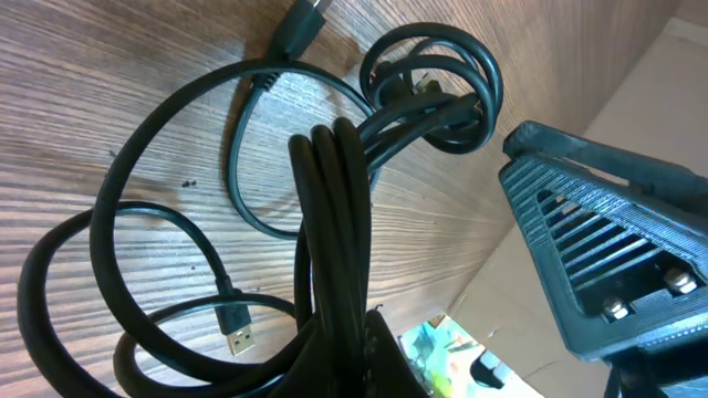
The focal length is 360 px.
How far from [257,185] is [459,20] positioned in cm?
17.7

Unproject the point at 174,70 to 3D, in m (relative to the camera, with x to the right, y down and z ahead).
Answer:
(-0.072, -0.051, 0.141)

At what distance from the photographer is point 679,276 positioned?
11.5 cm

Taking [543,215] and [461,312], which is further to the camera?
[461,312]

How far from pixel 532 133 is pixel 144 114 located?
0.548 feet

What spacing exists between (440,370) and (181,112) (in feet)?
8.53

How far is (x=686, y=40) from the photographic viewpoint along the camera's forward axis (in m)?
0.68

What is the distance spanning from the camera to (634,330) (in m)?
0.12

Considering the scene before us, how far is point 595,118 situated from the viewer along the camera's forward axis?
0.74 metres

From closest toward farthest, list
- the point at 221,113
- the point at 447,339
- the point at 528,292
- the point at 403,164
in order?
the point at 221,113, the point at 403,164, the point at 528,292, the point at 447,339

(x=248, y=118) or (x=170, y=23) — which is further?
(x=248, y=118)

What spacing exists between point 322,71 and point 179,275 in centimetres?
14.1

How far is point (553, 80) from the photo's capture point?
44.2 cm

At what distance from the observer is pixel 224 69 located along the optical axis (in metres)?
0.15

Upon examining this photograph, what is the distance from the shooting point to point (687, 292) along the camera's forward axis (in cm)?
11.4

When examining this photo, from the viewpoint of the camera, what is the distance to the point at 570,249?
5.16 inches

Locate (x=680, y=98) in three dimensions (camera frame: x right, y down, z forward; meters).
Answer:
(0.624, -0.194, 0.680)

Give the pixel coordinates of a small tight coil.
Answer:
[437,82]

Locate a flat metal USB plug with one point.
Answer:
(235, 327)
